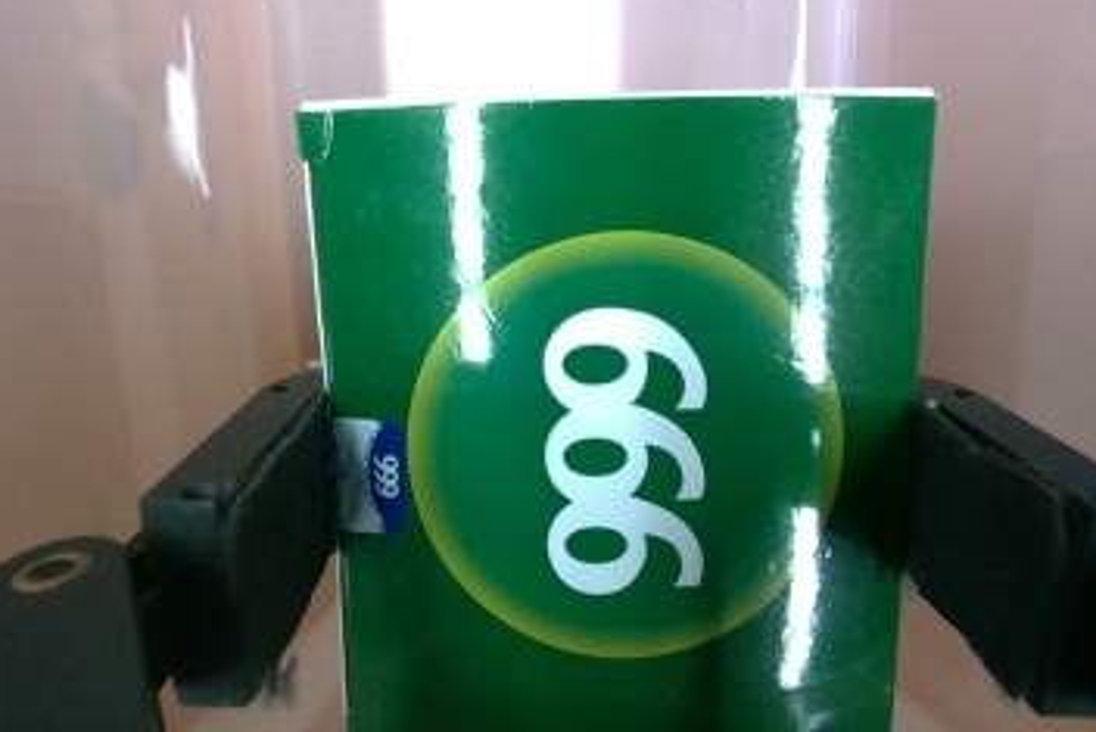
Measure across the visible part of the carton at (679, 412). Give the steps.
Physical span ≈ 6.6 cm
Opposite edges: (338, 417), (908, 409)
Apparent span = √((908 - 338)² + (417 - 409)²) = 570 px
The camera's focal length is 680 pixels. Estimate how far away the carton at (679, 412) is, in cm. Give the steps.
Depth = focal length × physical span / apparent span = 680 × 6.6 / 570 = 7.9 cm
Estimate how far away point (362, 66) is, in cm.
17.0
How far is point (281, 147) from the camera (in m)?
0.17
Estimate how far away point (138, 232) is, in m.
0.18
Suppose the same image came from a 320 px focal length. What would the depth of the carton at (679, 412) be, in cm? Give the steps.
Depth = focal length × physical span / apparent span = 320 × 6.6 / 570 = 3.7 cm
